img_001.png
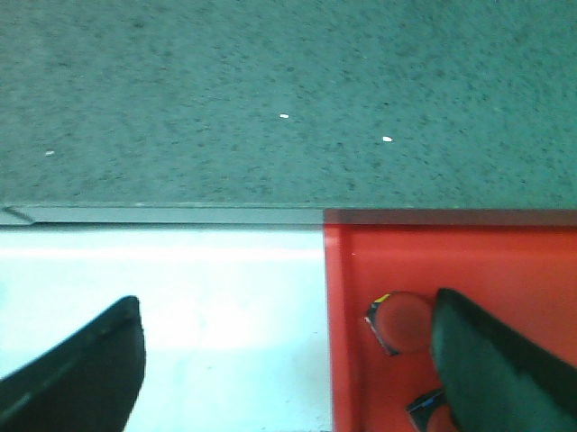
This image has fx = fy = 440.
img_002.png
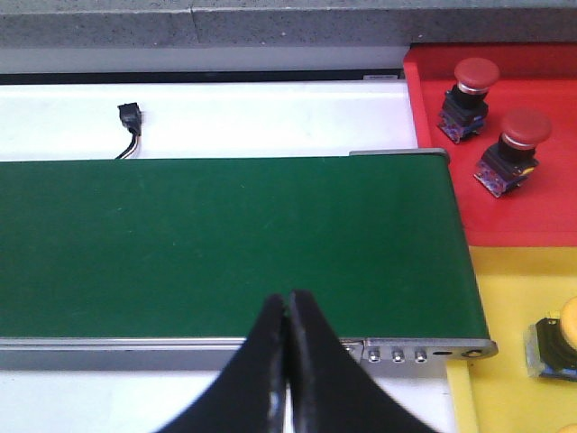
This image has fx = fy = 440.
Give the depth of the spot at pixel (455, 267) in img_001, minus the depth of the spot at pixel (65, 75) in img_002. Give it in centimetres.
-16.7 cm
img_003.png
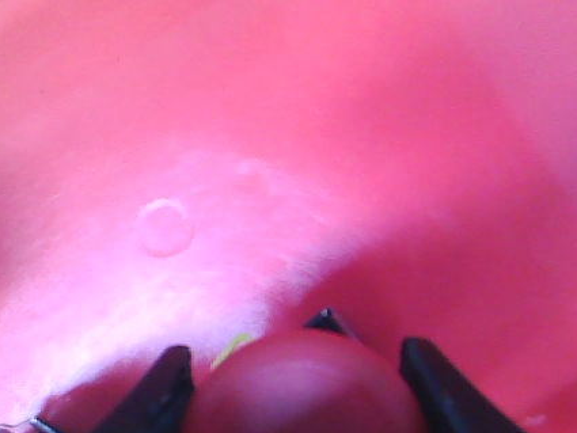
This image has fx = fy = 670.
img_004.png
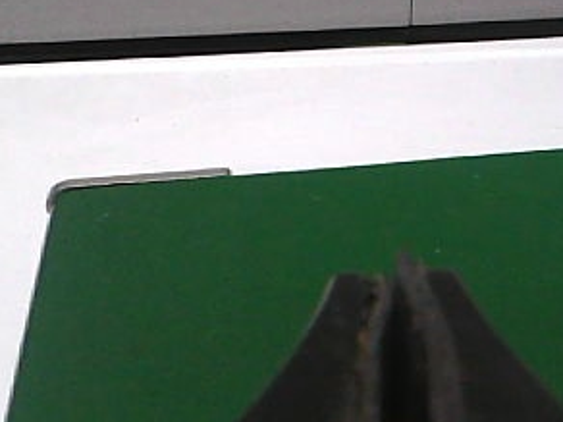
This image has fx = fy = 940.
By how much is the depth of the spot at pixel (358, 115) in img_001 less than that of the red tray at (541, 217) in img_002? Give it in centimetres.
8.6 cm
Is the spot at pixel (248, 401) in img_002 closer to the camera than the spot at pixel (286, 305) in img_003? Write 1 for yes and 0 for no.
1
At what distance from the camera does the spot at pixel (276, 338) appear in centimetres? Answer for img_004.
36.7 cm
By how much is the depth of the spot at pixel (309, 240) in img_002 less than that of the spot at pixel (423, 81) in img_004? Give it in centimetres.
26.1 cm
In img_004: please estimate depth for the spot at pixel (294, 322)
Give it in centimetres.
37.2 cm
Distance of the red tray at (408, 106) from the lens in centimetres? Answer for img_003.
17.8 cm
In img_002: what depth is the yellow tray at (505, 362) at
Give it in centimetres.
32.3 cm
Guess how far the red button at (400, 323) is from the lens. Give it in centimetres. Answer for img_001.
28.0 cm
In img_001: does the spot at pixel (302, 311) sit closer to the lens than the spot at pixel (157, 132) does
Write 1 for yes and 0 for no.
0
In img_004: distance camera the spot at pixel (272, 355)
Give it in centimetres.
36.1 cm
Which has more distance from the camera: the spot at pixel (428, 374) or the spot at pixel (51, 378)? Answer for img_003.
the spot at pixel (51, 378)
